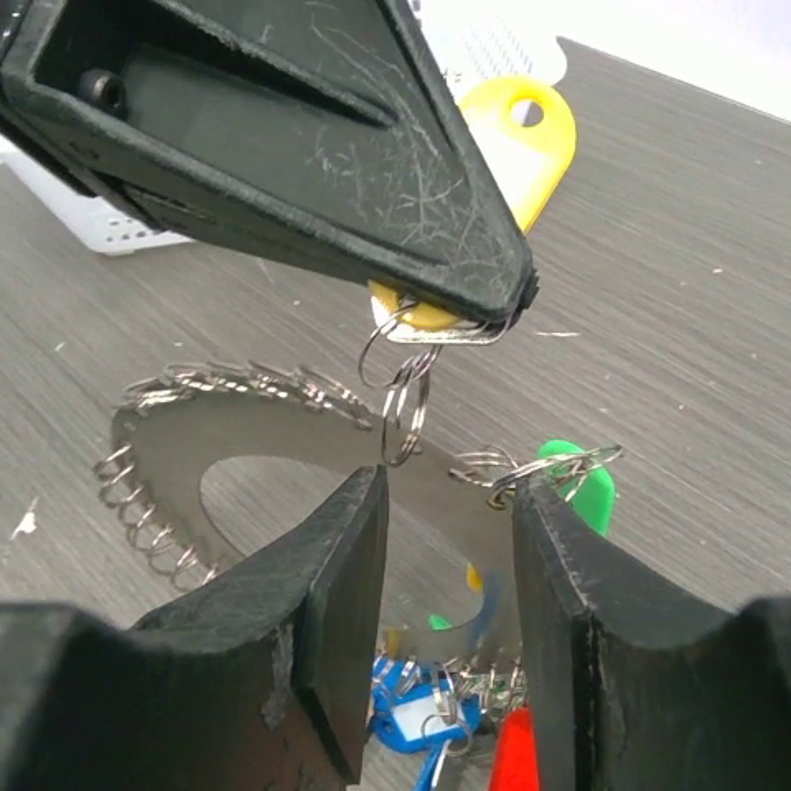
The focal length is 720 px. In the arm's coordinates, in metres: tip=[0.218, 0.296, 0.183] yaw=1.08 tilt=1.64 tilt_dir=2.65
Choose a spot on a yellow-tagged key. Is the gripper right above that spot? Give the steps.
Yellow-tagged key: pixel (529, 152)
Going straight down, the gripper lands at: (446, 490)
Offset right in the picture ≈ 0.015 m
Offset up in the picture ≈ 0.026 m
Picture right, in the arm's axes = (cos(yaw), sin(yaw)) = (cos(1.08), sin(1.08)) = (0.471, 0.882)
Picture up, in the arm's axes = (-sin(yaw), cos(yaw)) = (-0.882, 0.471)
Move = offset right × picture right + offset up × picture up = 0.015 × (0.471, 0.882) + 0.026 × (-0.882, 0.471) = (-0.016, 0.025) m
Target = tip + move = (0.218, 0.296) + (-0.016, 0.025) = (0.202, 0.321) m
Distance to move = √((-0.016)² + 0.025²) = 0.030 m
Lined up (within 0.02 m)? 0.030 ≥ 0.02, so no
